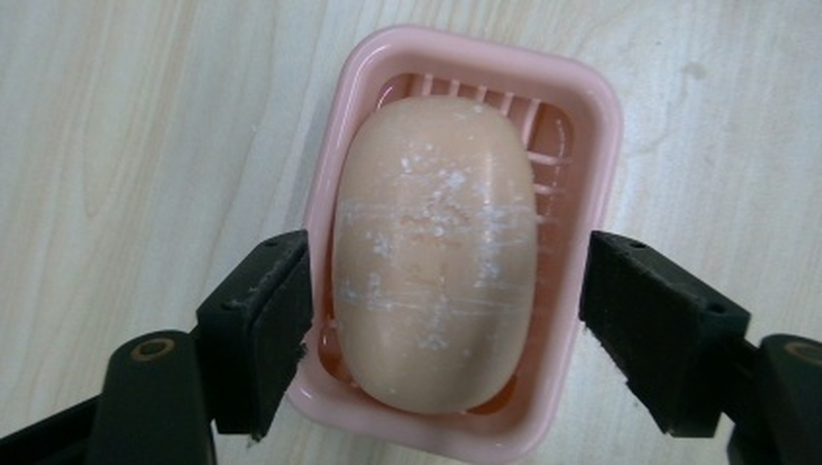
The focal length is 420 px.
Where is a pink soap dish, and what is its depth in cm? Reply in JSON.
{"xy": [410, 62], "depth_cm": 13.0}
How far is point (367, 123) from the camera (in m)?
0.122
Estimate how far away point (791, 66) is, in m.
0.151
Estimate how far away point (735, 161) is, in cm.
15.2
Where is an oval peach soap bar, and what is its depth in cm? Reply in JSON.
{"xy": [435, 258], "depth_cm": 11.1}
